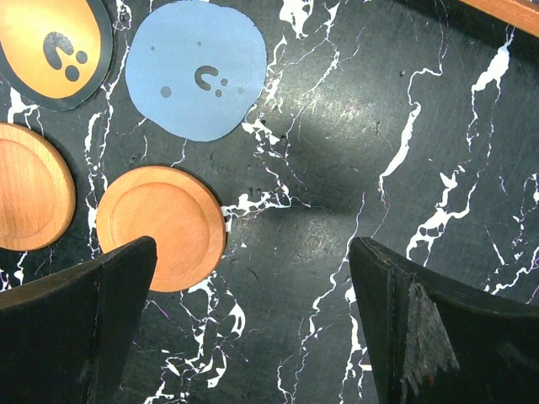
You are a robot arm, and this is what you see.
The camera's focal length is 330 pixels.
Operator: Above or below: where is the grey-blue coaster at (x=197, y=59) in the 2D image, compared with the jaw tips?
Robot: Above.
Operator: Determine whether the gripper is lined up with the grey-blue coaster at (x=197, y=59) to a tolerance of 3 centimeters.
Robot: Nope.
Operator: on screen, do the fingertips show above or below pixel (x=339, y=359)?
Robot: Above.
